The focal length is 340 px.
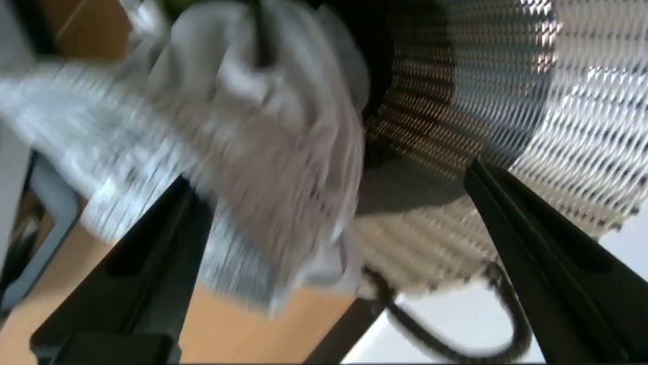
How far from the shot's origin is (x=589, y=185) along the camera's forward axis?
0.419m

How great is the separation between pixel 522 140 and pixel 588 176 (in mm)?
93

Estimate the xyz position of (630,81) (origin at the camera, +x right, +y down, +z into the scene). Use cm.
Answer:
(33.8, -11.2, 37.6)

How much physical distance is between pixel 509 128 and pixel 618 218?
176 mm

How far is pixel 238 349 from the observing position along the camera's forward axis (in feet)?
2.515

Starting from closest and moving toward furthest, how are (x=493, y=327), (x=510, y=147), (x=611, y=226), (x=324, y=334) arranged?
(x=611, y=226) → (x=510, y=147) → (x=493, y=327) → (x=324, y=334)

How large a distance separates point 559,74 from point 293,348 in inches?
29.86

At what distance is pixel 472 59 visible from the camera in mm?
529

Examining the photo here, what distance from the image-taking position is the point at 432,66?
22.99 inches

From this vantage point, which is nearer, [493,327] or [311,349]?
[493,327]

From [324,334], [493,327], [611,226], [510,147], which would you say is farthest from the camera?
[324,334]

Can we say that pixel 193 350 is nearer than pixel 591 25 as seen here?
No

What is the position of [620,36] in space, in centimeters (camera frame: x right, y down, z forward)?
(32.1, -15.9, 37.0)

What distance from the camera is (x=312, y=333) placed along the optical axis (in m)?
0.816

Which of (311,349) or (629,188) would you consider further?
(311,349)

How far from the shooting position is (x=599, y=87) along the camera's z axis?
0.401 meters

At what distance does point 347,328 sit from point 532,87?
0.637 meters

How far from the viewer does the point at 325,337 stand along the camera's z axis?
32.77 inches

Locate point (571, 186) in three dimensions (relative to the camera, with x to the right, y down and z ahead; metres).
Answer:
(0.315, 0.005, 0.432)

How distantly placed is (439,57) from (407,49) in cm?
6.4

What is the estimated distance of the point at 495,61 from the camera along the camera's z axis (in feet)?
1.645

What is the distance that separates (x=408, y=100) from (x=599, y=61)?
0.934 ft

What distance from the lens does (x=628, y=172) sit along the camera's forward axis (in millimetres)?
393
